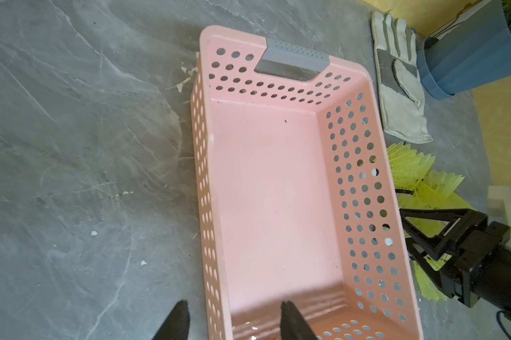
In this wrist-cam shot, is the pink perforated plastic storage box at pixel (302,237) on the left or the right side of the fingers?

It's right for the pink perforated plastic storage box.

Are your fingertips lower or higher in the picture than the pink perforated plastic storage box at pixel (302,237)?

The fingertips are lower in the picture.

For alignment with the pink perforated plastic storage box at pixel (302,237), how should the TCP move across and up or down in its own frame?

Go 9.2 cm right and 9.1 cm down.

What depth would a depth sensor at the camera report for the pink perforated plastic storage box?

Maybe 28.2 cm.

